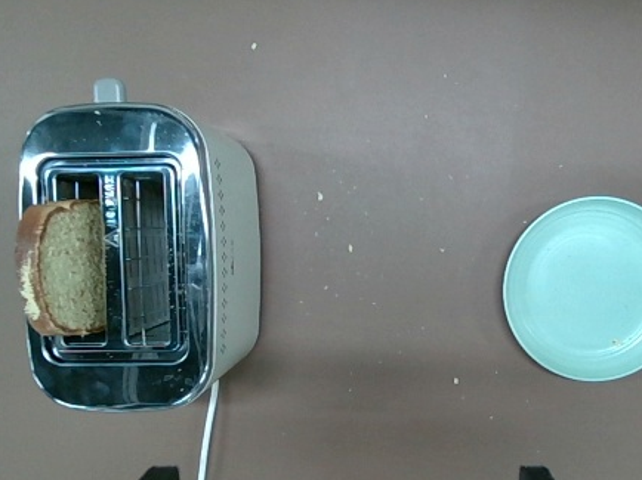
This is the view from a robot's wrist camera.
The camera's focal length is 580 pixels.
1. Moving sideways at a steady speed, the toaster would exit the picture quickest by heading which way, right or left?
left
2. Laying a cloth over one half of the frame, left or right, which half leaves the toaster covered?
left
